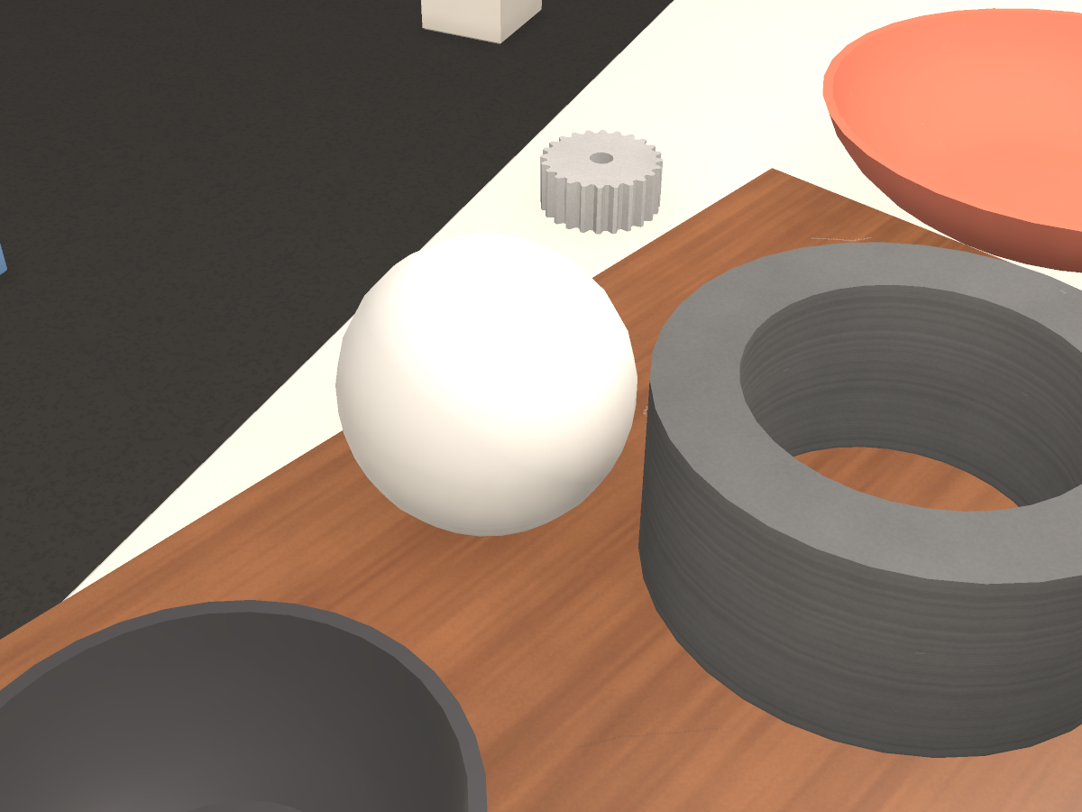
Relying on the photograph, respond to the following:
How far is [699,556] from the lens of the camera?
270mm

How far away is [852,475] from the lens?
1.092 feet

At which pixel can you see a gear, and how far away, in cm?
[600,181], 41.5 cm

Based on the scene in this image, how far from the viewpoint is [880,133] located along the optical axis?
447mm

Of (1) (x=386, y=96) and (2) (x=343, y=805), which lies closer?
(2) (x=343, y=805)

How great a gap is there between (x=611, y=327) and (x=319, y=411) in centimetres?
9.7

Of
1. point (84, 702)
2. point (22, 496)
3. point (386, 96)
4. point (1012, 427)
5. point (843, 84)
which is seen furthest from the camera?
point (386, 96)

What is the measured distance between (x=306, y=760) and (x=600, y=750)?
57mm

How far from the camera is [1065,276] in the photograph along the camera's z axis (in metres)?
0.405

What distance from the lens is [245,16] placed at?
2812 mm

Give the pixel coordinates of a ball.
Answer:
(486, 384)

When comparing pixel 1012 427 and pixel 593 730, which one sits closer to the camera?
pixel 593 730

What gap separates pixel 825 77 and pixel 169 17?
8.583 ft

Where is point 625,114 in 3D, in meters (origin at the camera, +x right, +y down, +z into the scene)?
(0.030, -0.104, 0.487)

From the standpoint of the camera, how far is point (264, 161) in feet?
7.632

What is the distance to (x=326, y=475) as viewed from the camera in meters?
0.332

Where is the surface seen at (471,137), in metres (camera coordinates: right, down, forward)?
(-0.122, -0.469, 2.397)

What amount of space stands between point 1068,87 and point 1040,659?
0.283 meters

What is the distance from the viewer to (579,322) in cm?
28.2
